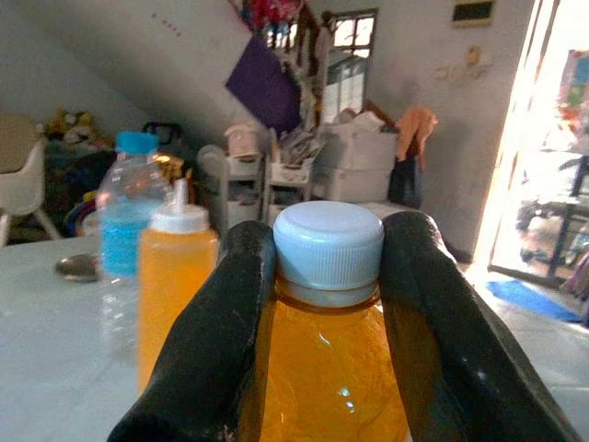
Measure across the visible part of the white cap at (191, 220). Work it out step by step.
Actual span ≈ 3.2 cm
Edges: (169, 204), (204, 229)
Span in pixels = √((204 − 169)² + (229 − 204)²) = 43 px
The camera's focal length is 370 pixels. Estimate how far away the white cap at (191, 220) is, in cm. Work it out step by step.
Distance from the camera = focal length × actual span ÷ span in pixels = 370 × 3.2 ÷ 43 = 27.5 cm
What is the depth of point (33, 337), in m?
0.376
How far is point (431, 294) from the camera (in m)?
0.068
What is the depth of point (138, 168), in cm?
33.0
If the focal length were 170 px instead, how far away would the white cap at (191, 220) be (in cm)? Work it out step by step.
Distance from the camera = focal length × actual span ÷ span in pixels = 170 × 3.2 ÷ 43 = 12.7 cm
